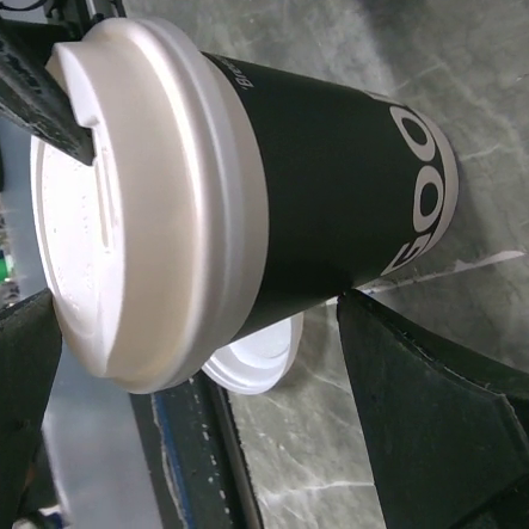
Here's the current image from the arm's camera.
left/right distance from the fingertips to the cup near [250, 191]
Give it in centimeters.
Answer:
Right 1.1 centimeters.
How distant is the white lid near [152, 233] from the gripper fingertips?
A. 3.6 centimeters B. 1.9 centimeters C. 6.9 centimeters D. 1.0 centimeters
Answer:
C. 6.9 centimeters
